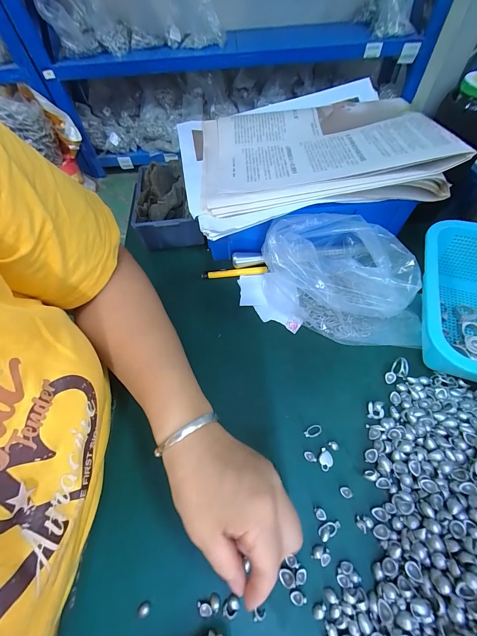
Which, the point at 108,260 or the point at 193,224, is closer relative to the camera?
the point at 108,260

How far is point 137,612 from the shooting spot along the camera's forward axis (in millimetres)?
215

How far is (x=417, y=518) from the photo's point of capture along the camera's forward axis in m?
0.226

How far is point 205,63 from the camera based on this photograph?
1.582 metres

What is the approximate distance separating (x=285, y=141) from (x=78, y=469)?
0.406 meters

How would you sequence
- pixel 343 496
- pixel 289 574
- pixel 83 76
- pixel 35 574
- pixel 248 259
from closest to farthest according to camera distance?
pixel 35 574, pixel 289 574, pixel 343 496, pixel 248 259, pixel 83 76

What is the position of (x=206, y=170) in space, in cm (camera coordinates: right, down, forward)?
(-4.0, -19.1, 34.7)

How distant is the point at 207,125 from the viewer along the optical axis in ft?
1.303

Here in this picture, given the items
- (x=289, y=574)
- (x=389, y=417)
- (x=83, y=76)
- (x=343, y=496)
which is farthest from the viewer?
(x=83, y=76)

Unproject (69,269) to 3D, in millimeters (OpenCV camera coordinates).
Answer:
(-124, -37, 203)

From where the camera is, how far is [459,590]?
188 millimetres

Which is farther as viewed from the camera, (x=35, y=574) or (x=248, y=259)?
(x=248, y=259)

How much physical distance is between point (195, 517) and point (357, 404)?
191mm

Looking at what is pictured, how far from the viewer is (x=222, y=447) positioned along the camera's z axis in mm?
203

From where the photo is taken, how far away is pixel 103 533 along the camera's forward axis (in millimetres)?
243

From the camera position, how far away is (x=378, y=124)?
327 millimetres

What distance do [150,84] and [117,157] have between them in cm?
52.0

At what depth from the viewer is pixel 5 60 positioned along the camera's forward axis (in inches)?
68.09

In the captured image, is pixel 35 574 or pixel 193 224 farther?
pixel 193 224

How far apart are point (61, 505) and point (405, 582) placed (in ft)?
0.825

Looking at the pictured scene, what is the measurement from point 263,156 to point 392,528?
408mm

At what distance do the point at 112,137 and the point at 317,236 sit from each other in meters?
2.316

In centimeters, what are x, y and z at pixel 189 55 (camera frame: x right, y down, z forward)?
(-28.4, -154.4, 156.5)
